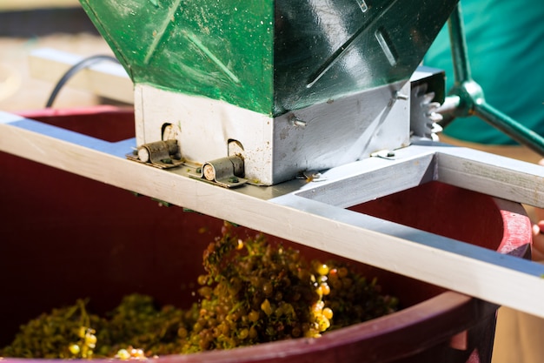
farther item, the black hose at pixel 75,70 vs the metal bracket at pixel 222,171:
the black hose
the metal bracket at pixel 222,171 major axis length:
8 cm
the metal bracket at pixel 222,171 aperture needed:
4 cm
